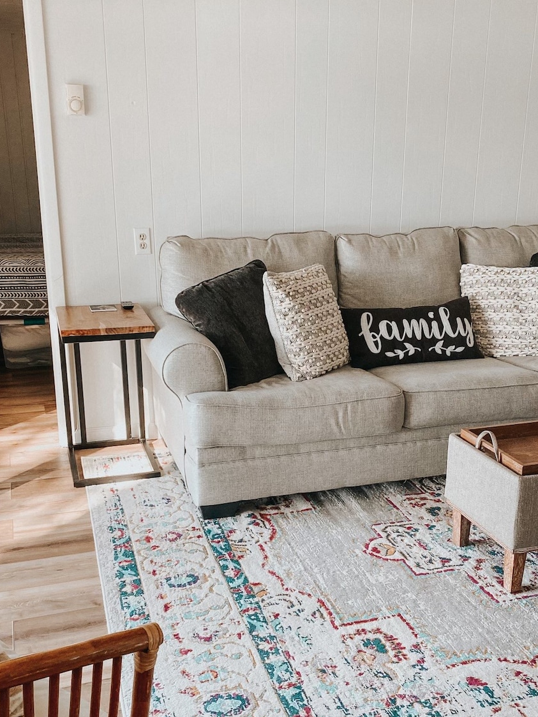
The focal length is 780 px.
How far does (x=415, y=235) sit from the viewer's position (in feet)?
13.1

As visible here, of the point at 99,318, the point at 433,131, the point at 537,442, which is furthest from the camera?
the point at 433,131

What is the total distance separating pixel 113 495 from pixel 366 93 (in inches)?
92.9

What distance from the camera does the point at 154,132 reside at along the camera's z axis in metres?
3.77

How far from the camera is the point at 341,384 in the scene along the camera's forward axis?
3.18 meters

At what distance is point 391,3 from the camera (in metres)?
3.97

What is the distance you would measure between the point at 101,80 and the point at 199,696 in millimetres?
2758

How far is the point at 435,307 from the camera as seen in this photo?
3681 millimetres

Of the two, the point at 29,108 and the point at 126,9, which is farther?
the point at 29,108

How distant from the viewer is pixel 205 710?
1.98 meters

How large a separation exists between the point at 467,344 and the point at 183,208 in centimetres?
152

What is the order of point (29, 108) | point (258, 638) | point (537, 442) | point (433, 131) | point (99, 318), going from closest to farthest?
1. point (258, 638)
2. point (537, 442)
3. point (99, 318)
4. point (433, 131)
5. point (29, 108)

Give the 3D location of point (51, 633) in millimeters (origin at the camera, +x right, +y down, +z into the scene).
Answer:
(-663, 838, 2320)

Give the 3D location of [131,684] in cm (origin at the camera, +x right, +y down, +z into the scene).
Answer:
(-38, 90, 210)

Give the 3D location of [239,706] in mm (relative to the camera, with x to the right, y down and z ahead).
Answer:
(-78, 920, 1993)

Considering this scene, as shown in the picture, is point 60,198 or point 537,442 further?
point 60,198

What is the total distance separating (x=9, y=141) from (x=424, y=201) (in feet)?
14.6

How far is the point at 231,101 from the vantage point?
3.84 m

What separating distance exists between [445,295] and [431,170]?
74cm

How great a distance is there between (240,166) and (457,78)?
1258mm

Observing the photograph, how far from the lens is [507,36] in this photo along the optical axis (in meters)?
4.19

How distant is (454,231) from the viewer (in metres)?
4.09

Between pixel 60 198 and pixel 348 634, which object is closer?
pixel 348 634
